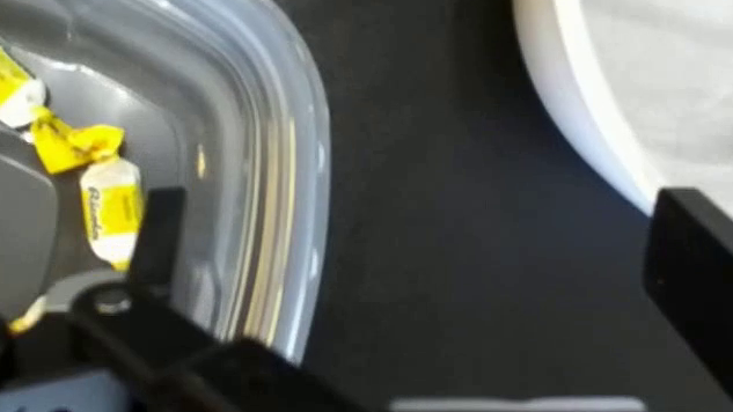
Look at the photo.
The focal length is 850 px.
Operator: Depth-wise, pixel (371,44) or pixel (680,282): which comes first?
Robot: pixel (680,282)
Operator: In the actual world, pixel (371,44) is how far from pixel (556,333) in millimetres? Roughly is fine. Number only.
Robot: 99
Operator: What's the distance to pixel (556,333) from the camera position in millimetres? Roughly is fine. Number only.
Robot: 255
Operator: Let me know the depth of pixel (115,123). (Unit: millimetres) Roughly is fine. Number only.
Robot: 224
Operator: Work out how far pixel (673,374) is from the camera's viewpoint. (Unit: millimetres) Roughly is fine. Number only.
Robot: 263
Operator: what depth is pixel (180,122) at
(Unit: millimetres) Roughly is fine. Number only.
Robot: 226
